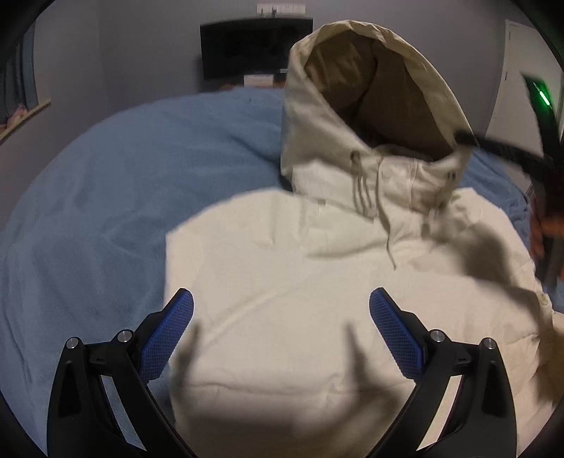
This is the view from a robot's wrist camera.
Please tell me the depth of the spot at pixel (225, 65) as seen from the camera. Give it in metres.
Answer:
1.031
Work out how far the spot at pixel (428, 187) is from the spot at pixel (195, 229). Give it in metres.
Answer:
0.282
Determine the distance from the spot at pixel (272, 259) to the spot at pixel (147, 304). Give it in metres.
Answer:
0.130
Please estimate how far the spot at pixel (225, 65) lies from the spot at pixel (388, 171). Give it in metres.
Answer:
1.353
